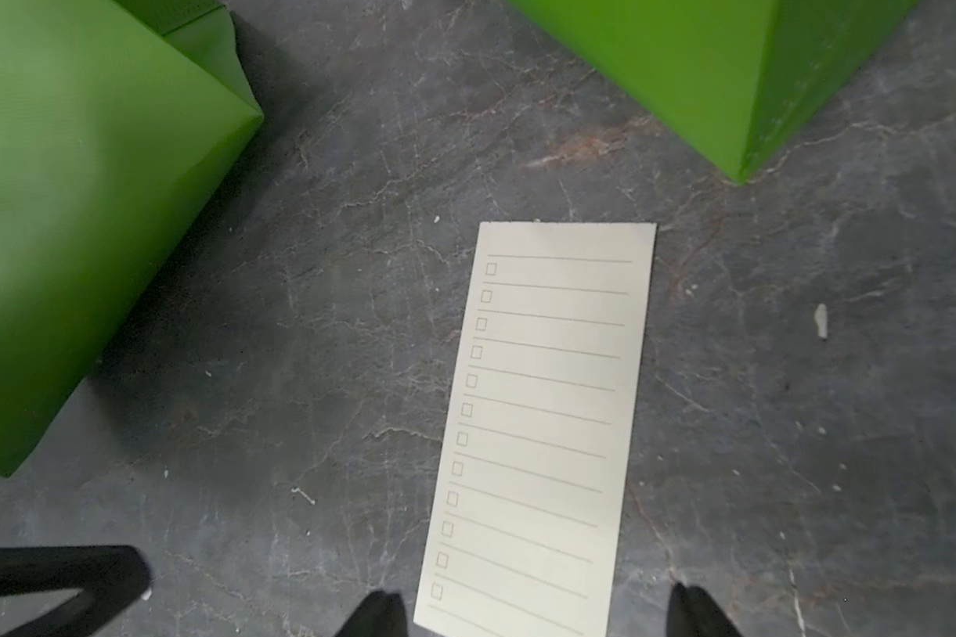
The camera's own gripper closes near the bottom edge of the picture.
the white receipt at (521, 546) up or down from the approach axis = down
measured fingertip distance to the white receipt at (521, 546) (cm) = 8.3
